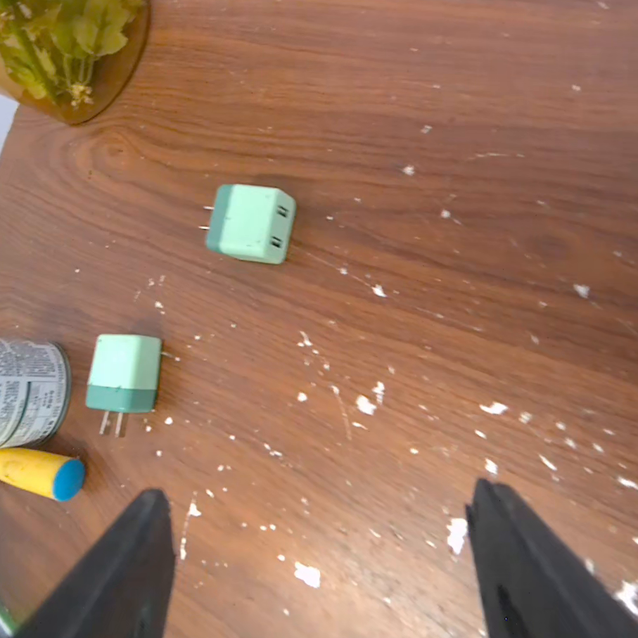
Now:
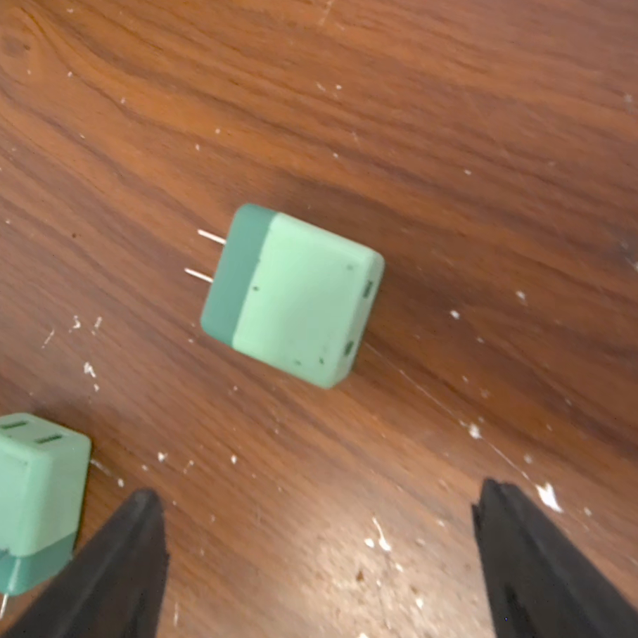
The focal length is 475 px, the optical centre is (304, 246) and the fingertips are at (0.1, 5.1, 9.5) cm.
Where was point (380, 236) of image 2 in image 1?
[293, 191]
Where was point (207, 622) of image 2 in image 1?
[225, 417]
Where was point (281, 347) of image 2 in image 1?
[240, 243]
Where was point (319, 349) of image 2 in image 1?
[257, 238]
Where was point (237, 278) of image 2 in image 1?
[219, 218]
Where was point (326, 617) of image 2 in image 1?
[283, 391]
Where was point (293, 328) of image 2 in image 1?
[244, 232]
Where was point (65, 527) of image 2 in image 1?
[150, 385]
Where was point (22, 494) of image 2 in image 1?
[127, 357]
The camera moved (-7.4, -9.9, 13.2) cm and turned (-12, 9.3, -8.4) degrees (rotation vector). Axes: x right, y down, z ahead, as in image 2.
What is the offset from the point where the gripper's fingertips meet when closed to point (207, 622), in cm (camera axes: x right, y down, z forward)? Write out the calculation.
Same point in image 1: (225, 417)
Lens distortion: small
Corrected for the turn = (225, 417) rotated by (12, -9.3, 8.4) degrees = (132, 297)
Shift in y = 297 - 622 = -325 px
Pixels from centre = 297 - 246 = 51 px
Depth = (focal length · move down - pixels from centre · move ahead) / shift = (475 · (-9.9) - 51 · 13.2) / (-325) = (-4702.5 - 673.2) / (-325) = -5375.7 / (-325) = 16.5 cm
Right of the camera ≈ -3.4 cm
Down from the camera ≈ 12.2 cm
From the fingertips = (right, down, depth) - fingertips = (-3.4, 12.2, 16.5) - (0.1, 5.1, 9.5) = (-3.5, 7.1, 7.0) cm
Between the fingers? no
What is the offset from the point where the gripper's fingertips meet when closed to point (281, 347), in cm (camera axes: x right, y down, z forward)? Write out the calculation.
Same point in image 1: (240, 243)
Lens distortion: small
Corrected for the turn = (240, 243) rotated by (12, -9.3, 8.4) degrees = (165, 124)
Shift in y = 124 - 347 = -223 px
Pixels from centre = 124 - 246 = -122 px
Depth = (focal length · move down - pixels from centre · move ahead) / shift = (475 · (-9.9) - (-122) · 13.2) / (-223) = (-4702.5 - (-1610.4)) / (-223) = -3092.1 / (-223) = 13.9 cm
Right of the camera ≈ -0.6 cm
Down from the camera ≈ 2.7 cm
From the fingertips = (right, down, depth) - fingertips = (-0.6, 2.7, 13.9) - (0.1, 5.1, 9.5) = (-0.7, -2.4, 4.4) cm
Between the fingers? no
